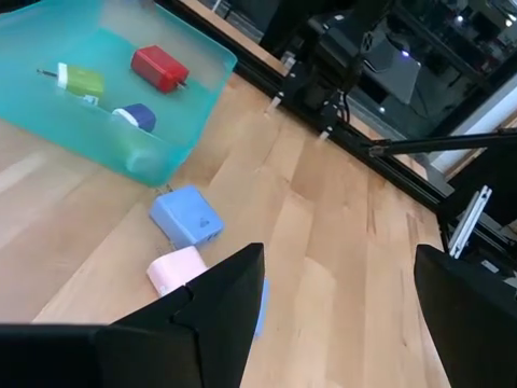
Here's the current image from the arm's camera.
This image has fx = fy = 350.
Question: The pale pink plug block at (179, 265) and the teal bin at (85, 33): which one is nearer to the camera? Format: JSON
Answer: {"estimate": "pale pink plug block"}

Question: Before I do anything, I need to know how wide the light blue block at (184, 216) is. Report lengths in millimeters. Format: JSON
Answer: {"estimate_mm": 48}

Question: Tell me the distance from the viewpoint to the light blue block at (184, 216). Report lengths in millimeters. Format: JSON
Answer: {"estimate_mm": 322}

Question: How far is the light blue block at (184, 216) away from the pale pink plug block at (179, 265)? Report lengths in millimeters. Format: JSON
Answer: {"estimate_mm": 52}

